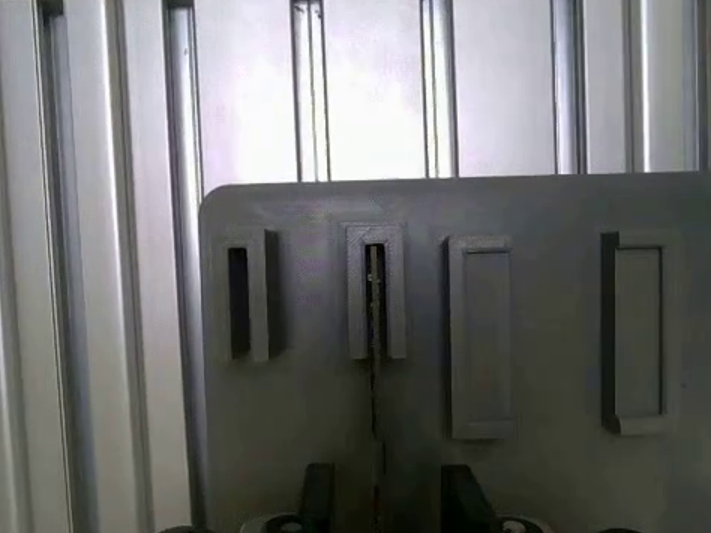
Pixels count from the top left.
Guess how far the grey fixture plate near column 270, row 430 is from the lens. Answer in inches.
Its depth is about 6.9 inches.
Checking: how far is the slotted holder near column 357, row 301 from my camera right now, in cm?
Maybe 15.7 centimeters.
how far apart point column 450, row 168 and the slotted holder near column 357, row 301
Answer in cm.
It's about 5.7 centimeters.
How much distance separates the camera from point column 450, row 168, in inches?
7.3 inches.
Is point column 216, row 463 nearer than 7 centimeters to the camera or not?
No.
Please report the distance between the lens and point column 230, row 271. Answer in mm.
Roughly 154 millimeters from the viewpoint.
